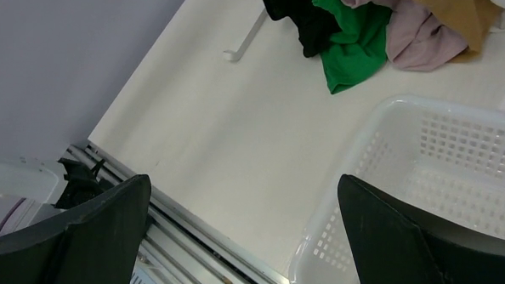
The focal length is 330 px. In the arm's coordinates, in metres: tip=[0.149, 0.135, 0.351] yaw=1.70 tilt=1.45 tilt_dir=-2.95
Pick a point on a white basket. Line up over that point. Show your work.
White basket: at (443, 156)
Spot straight below the gripper: (376, 281)
Error right in the picture ~ 0.111 m
Error up in the picture ~ 0.131 m
Picture right, in the arm's axes = (cos(yaw), sin(yaw)) = (cos(1.70), sin(1.70)) = (-0.129, 0.992)
Picture up, in the arm's axes = (-sin(yaw), cos(yaw)) = (-0.992, -0.129)
Move = error right * picture right + error up * picture up = 0.111 * (-0.129, 0.992) + 0.131 * (-0.992, -0.129) = (-0.144, 0.093) m
Goal = tip + move = (0.149, 0.135) + (-0.144, 0.093) = (0.005, 0.228) m
Length of the move = sqrt((-0.144)**2 + 0.093**2) = 0.171 m
Lined up to begin with (within 0.02 m)? 0.171 >= 0.02, so no
